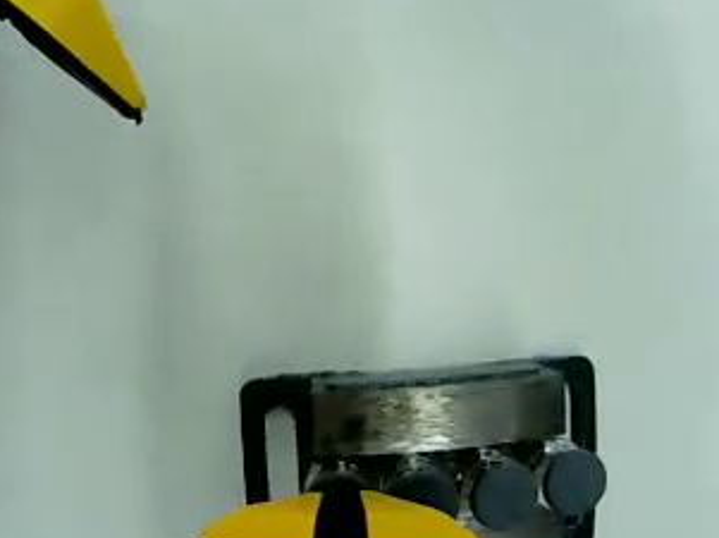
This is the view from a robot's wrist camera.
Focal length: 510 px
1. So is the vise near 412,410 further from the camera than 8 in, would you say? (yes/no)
no
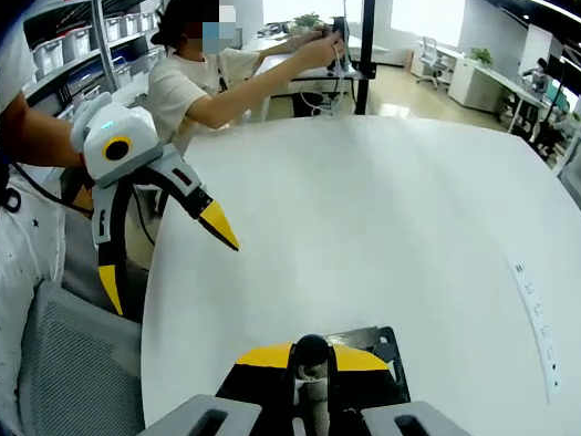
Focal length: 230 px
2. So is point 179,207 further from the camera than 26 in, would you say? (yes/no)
no
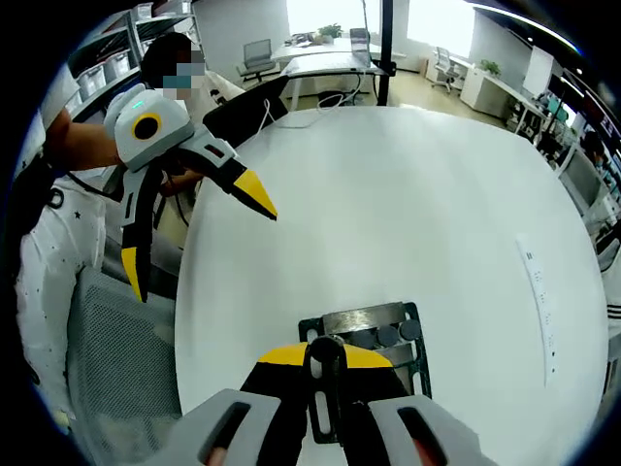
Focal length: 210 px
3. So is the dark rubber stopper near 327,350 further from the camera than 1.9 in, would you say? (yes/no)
yes
